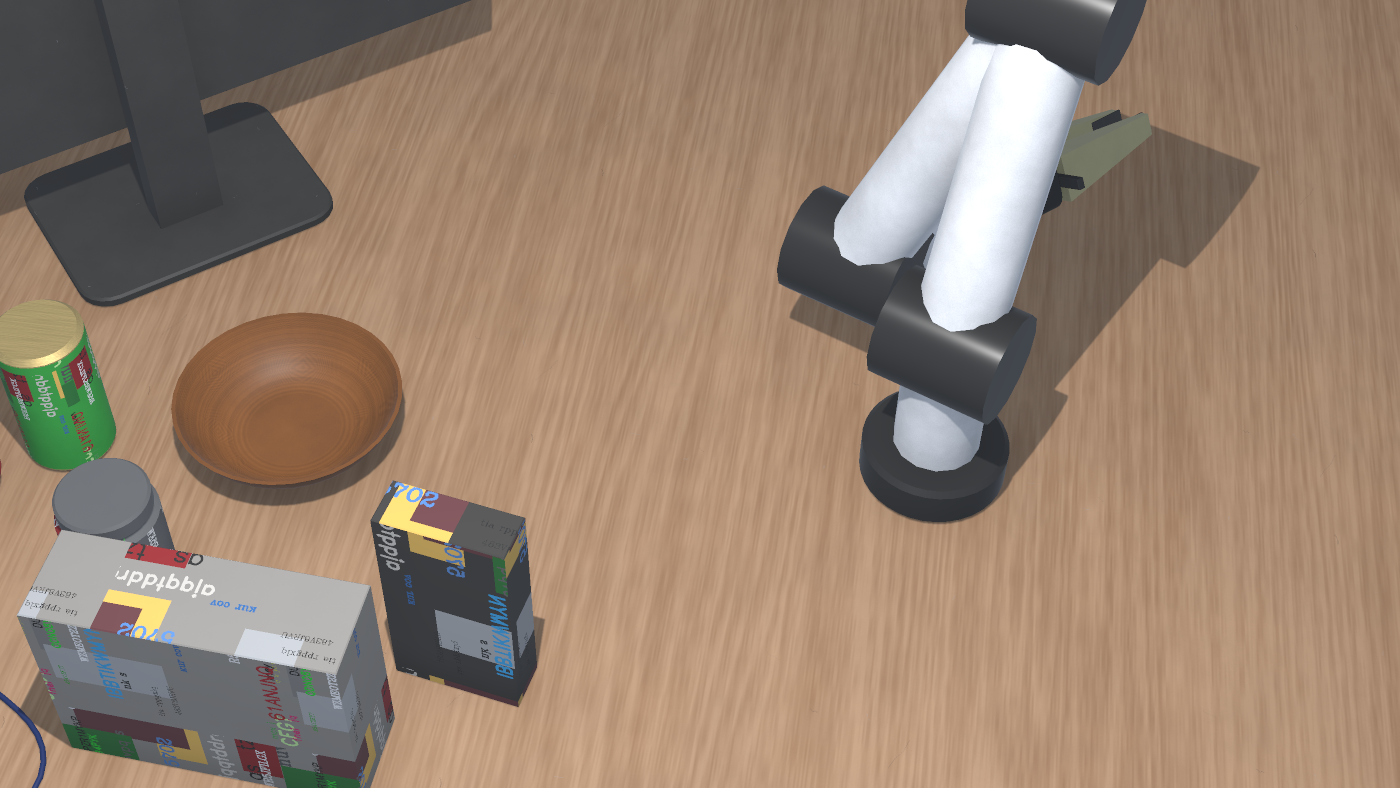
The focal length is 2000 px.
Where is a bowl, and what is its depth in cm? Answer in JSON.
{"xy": [287, 400], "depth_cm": 152.7}
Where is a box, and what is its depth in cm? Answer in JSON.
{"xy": [210, 663], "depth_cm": 120.9}
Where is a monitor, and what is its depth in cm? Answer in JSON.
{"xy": [156, 95], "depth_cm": 154.7}
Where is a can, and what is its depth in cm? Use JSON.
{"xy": [54, 384], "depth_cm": 141.1}
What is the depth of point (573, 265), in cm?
163.4
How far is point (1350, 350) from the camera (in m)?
1.59
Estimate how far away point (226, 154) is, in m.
1.70
